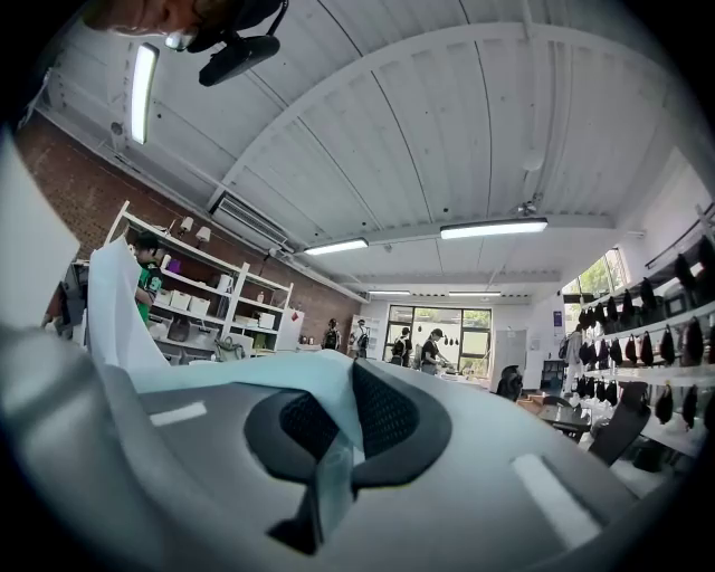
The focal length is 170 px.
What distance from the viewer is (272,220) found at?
2.437m

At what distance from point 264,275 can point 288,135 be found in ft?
9.588

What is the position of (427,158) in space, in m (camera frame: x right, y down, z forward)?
(0.660, -1.172, 1.340)

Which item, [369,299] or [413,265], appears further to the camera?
[369,299]

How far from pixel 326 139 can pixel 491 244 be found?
9.029 feet

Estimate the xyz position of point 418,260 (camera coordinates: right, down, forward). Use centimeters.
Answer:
(125.6, -41.7, 339.6)

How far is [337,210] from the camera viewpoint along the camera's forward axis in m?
2.335

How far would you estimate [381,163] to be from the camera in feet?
4.961

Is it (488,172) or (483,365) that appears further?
(483,365)

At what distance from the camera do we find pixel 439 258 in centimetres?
312.2

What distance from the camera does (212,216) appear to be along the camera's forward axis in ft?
7.610

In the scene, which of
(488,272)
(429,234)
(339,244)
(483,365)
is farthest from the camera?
(483,365)

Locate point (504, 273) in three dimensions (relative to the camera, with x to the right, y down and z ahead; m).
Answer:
(3.203, -0.169, 3.028)

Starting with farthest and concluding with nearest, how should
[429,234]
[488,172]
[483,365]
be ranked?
[483,365], [429,234], [488,172]

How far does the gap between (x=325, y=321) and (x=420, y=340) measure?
3377mm

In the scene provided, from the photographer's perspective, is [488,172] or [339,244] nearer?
[488,172]

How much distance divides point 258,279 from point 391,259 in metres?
2.653

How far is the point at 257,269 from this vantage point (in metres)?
3.319

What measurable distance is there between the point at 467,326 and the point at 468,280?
252.7cm

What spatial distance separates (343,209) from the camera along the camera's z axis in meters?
2.289

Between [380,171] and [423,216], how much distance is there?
877mm

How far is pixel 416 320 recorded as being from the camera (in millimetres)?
5903

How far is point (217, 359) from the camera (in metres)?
1.777
